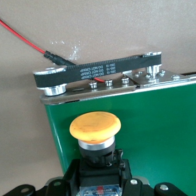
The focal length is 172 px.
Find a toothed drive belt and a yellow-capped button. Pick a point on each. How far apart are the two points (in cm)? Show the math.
Toothed drive belt: pixel (101, 70), depth ≈ 15.0 cm
Yellow-capped button: pixel (95, 127), depth ≈ 12.3 cm
Gap across the image ≈ 4.6 cm
Depth gap = 15.0 - 12.3 = 2.7 cm
Straight-line distance = √(gap across the image² + depth gap²) = √(4.6² + 2.7²) = 5.3 cm
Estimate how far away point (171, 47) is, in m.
0.213
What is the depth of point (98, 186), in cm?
13.4
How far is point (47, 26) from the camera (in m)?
0.181
